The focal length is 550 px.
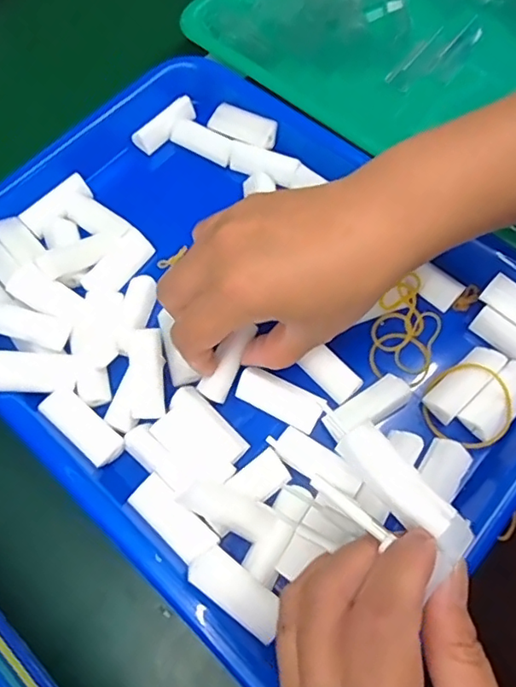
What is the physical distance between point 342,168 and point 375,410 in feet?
0.488

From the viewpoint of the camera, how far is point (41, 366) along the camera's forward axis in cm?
29.3

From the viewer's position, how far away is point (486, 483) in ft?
0.919

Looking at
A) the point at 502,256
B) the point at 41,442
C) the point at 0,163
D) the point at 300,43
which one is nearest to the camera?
the point at 41,442

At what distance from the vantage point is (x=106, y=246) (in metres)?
0.331

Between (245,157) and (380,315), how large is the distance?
13.7 cm

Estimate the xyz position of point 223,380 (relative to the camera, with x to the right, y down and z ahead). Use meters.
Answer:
(-0.018, 0.019, 0.295)

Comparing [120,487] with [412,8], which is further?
[412,8]

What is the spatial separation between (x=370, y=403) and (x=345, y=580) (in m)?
0.118

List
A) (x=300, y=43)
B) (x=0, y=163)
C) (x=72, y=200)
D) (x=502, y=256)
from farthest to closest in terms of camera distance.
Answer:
(x=0, y=163), (x=300, y=43), (x=72, y=200), (x=502, y=256)

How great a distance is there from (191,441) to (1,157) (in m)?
1.153

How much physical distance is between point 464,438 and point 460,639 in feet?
0.404

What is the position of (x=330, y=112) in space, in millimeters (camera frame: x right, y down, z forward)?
(48, -152, 354)

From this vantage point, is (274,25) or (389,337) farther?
(274,25)

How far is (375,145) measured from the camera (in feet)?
1.117

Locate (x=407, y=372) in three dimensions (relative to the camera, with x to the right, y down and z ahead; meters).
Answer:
(0.082, 0.016, 0.305)

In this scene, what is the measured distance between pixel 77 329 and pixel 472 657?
239mm

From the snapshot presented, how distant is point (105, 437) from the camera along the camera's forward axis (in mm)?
285

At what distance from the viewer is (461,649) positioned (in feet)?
0.599

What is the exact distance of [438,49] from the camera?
1.280 feet

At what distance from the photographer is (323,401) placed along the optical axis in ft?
0.974

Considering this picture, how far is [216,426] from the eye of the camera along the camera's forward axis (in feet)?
0.932

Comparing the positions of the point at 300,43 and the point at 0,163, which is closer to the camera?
the point at 300,43
